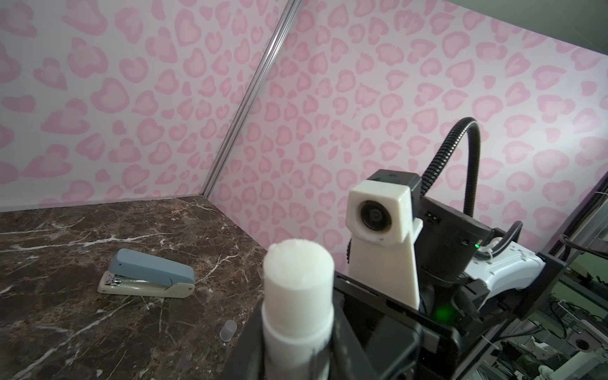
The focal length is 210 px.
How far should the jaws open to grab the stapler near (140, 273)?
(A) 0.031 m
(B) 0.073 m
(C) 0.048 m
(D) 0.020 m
B
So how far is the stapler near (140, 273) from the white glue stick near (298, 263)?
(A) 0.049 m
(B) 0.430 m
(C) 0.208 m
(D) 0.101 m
B
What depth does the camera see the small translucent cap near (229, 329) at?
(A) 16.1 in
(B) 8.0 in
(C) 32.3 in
A
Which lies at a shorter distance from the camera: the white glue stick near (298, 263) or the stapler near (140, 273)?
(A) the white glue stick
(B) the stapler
A
